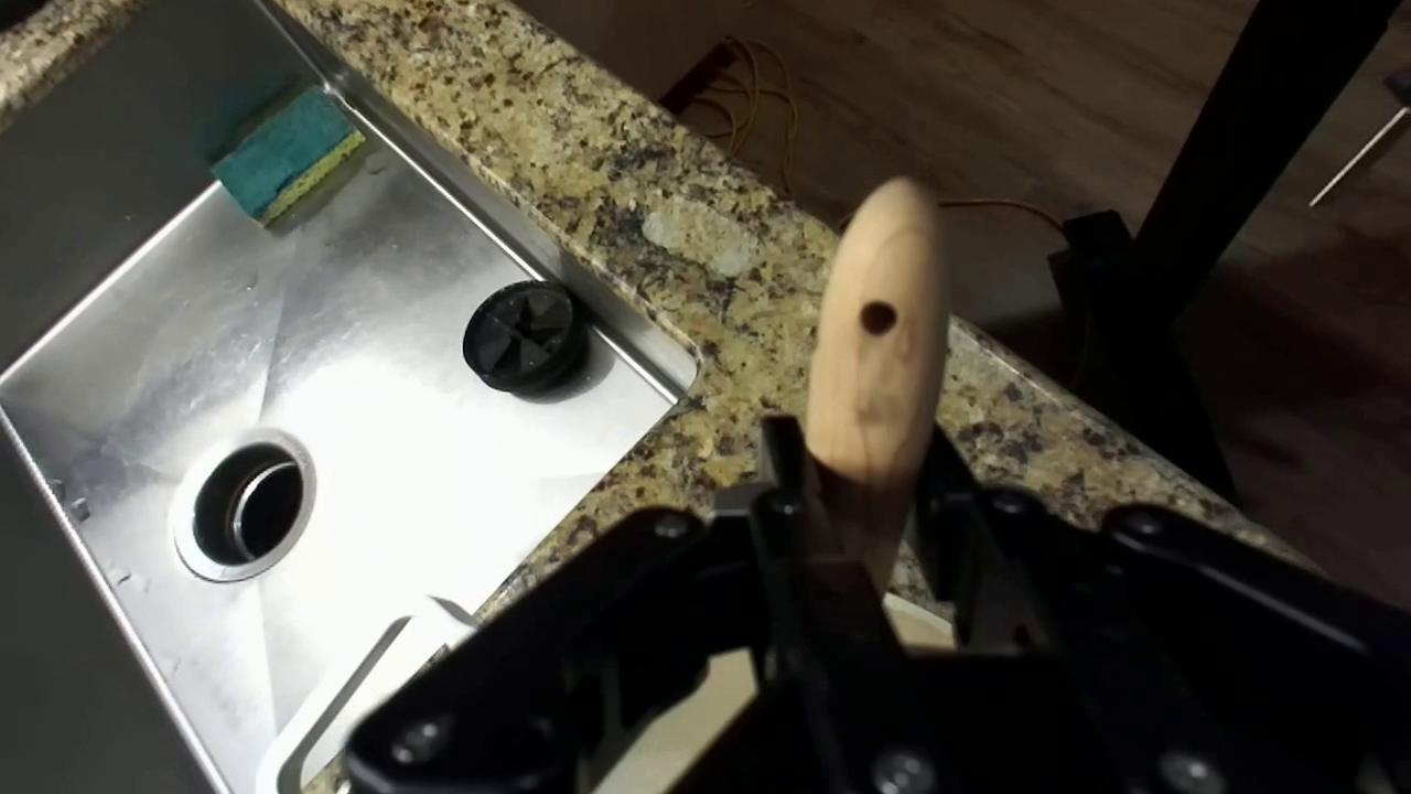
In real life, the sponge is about 110 mm long.
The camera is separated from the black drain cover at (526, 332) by 556 mm.
